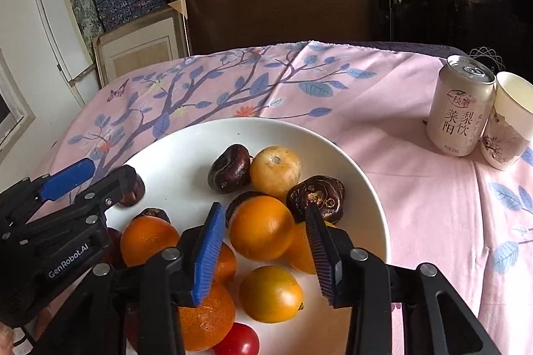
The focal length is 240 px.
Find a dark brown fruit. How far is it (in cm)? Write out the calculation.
Pixel: (326, 191)
Endpoints: (286, 197), (342, 200)
Apparent span = sqrt((342 - 286)^2 + (200 - 197)^2) = 56 px
True span: about 4.1 cm
Distance = focal length * true span / apparent span = 240 * 4.1 / 56 = 17.6 cm
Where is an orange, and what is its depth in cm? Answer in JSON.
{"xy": [261, 223], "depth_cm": 13.0}
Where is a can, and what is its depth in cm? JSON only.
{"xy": [463, 101], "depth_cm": 15.5}
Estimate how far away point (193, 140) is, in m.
0.241
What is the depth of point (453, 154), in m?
0.191
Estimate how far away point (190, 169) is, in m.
0.234
